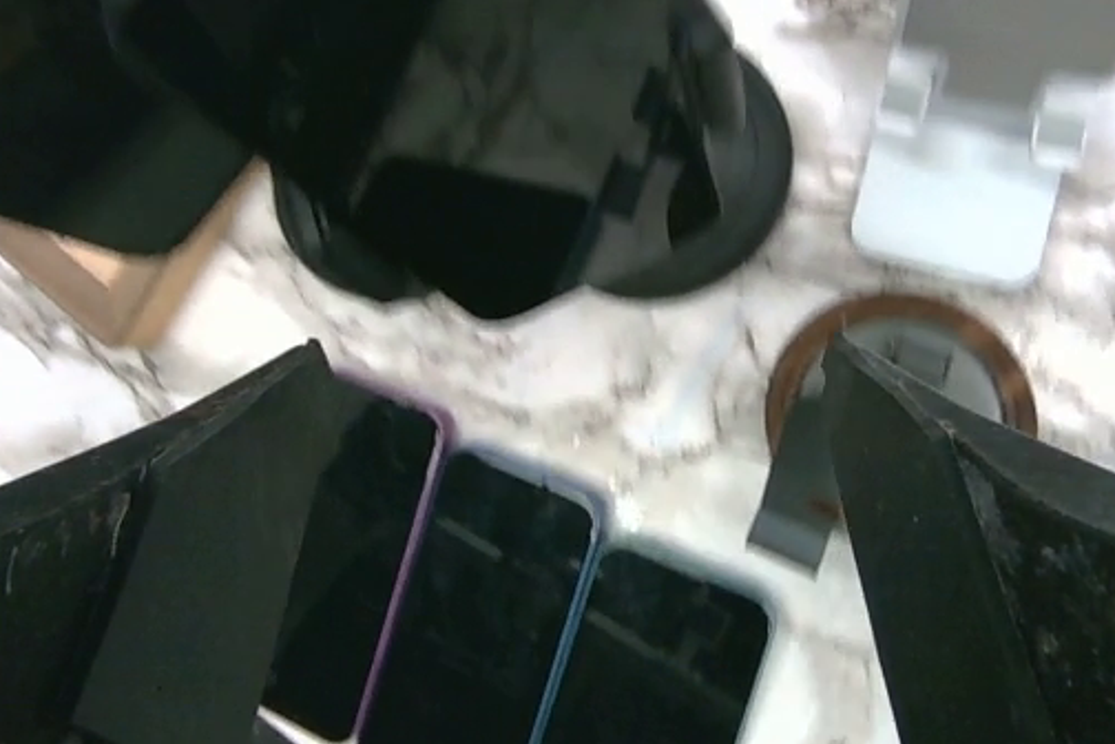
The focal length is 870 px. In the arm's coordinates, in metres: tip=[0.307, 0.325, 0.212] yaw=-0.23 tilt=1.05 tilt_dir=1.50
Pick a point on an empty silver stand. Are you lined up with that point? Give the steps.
Empty silver stand: at (1014, 78)
Going straight down, the gripper lands at: (729, 377)
Error right in the image ≈ 0.099 m
Error up in the image ≈ 0.089 m
Image right, in the arm's axes = (cos(yaw), sin(yaw)) = (cos(-0.23), sin(-0.23)) = (0.974, -0.228)
Image up, in the arm's axes = (-sin(yaw), cos(yaw)) = (0.228, 0.974)
Move = error right × image right + error up × image up = 0.099 × (0.974, -0.228) + 0.089 × (0.228, 0.974) = (0.117, 0.064) m
New position = tip + move = (0.307, 0.325) + (0.117, 0.064) = (0.424, 0.389) m
Length of the move = √(0.117² + 0.064²) = 0.133 m
Lined up (within 0.02 m)? 0.133 ≥ 0.02, so no
